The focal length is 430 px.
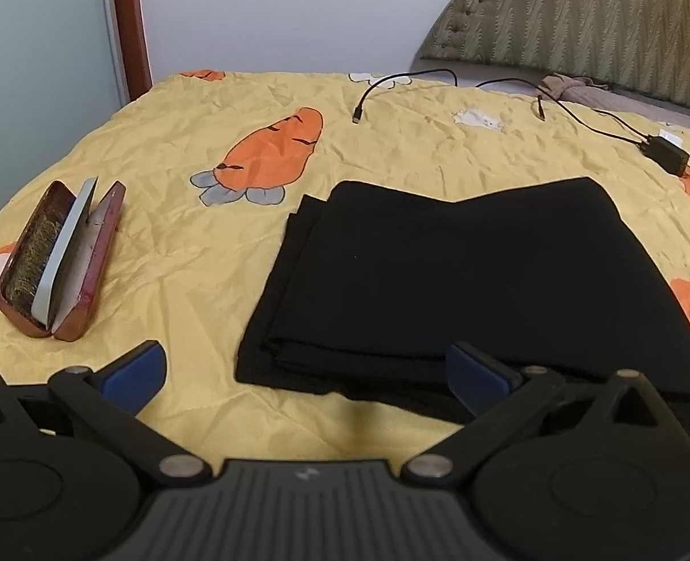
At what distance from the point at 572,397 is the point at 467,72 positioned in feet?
3.530

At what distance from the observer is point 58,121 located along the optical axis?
2.483 feet

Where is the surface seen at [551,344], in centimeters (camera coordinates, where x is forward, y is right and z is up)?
(21.3, 11.4, -3.7)

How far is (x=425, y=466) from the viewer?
0.065 meters

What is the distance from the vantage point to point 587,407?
8.8 centimetres

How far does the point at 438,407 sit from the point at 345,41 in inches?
39.46

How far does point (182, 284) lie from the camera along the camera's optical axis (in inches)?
11.02

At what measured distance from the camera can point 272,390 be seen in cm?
22.7

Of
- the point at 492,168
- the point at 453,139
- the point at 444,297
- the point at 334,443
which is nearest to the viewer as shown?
the point at 334,443

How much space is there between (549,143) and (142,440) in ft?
1.853

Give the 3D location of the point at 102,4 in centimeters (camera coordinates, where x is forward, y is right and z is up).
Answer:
(78.6, -61.2, 70.1)

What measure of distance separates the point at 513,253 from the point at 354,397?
0.143 m

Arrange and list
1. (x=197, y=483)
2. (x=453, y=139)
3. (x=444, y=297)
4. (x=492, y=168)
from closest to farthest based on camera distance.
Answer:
(x=197, y=483)
(x=444, y=297)
(x=492, y=168)
(x=453, y=139)

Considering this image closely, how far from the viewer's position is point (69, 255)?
0.246 meters

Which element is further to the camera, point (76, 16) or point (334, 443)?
point (76, 16)

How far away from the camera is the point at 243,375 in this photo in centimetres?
22.7

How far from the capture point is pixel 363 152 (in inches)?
17.53

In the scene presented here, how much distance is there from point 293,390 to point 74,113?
96.7 cm

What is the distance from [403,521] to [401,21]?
1.105m

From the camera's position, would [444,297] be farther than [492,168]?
No

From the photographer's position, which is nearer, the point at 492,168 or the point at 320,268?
the point at 320,268

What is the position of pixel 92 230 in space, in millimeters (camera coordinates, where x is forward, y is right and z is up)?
(280, -191, 35)

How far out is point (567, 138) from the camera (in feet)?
1.668
